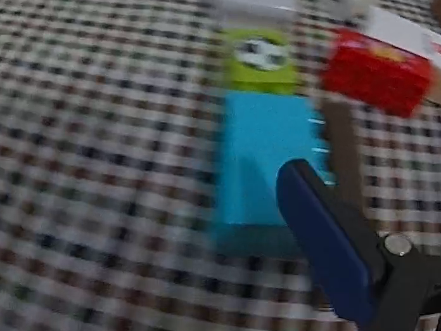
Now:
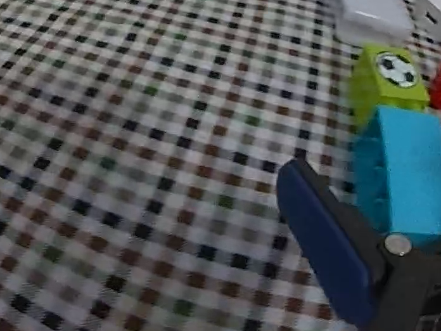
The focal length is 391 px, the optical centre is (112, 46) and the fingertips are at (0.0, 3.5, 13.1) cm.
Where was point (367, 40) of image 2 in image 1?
[248, 27]
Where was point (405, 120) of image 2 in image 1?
[264, 106]
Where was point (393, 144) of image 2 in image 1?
[244, 132]
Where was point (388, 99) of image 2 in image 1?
[246, 85]
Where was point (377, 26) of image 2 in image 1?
[257, 11]
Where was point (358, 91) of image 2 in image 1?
[226, 80]
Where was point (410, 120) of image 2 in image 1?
[272, 105]
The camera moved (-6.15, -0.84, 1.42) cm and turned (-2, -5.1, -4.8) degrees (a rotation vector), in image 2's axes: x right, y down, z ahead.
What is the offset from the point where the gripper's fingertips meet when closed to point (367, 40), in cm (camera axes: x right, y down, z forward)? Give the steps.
Match in image 1: (248, 27)
Lens distortion: too large to triangulate
Depth by eye ≈ 23.2 cm
Right of the camera ≈ 18.0 cm
Down from the camera ≈ -0.4 cm
From the fingertips = (right, down, depth) - fingertips = (18.0, -0.4, 23.2) - (0.0, 3.5, 13.1) = (18.0, -3.9, 10.1) cm
Between the fingers? no
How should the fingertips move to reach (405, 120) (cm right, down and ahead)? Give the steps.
Match in image 1: (264, 106)
Lens distortion: too large to triangulate
Depth by eye ≈ 14.6 cm
Right of the camera ≈ 14.1 cm
Down from the camera ≈ 3.6 cm
From the fingertips = (right, down, depth) - fingertips = (14.1, 3.6, 14.6) - (0.0, 3.5, 13.1) = (14.1, 0.1, 1.5) cm
Between the fingers? no
